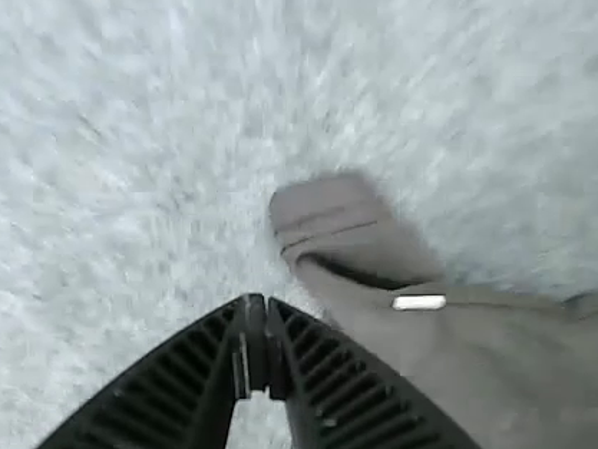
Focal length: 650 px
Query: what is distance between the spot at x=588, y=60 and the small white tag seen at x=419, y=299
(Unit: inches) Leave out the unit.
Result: 3.8
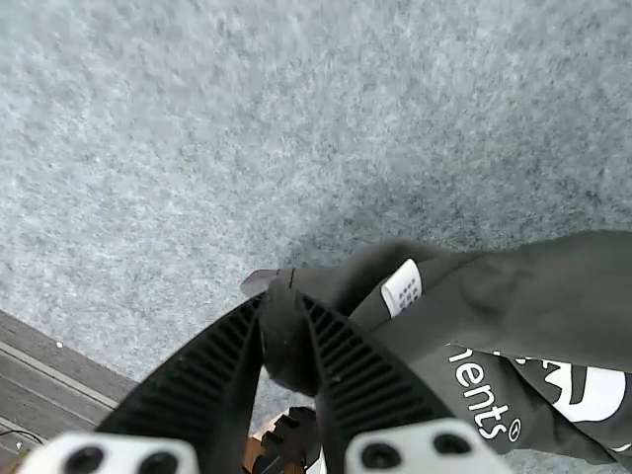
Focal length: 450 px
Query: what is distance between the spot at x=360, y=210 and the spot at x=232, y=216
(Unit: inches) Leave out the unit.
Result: 2.6
